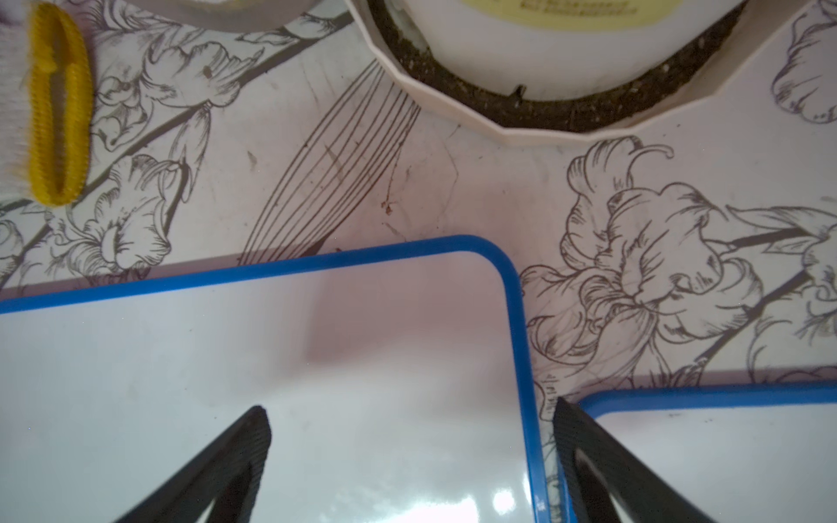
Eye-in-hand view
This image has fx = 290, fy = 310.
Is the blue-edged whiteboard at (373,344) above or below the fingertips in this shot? In the shot, the blue-edged whiteboard at (373,344) is above the fingertips.
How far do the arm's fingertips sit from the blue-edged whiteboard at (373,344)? My estimate: 3.3 centimeters.
